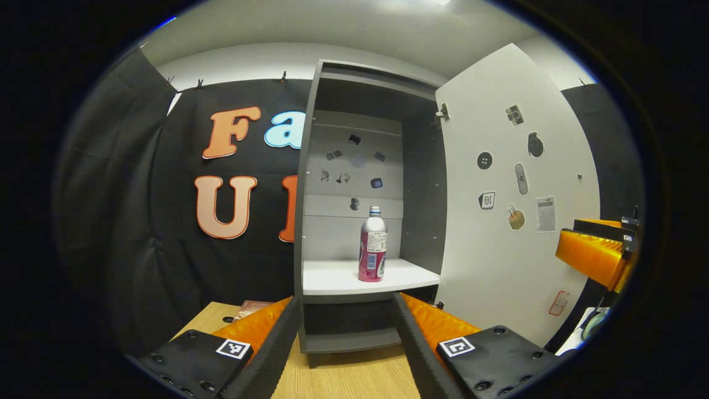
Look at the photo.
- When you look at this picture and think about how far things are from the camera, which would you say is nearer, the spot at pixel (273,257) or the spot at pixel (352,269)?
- the spot at pixel (352,269)
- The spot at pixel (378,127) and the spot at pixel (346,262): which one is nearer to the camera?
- the spot at pixel (346,262)
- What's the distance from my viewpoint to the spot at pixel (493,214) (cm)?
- roughly 30.9 centimeters
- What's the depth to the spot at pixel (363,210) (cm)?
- roughly 68.2 centimeters
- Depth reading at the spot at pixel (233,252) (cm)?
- roughly 71.3 centimeters
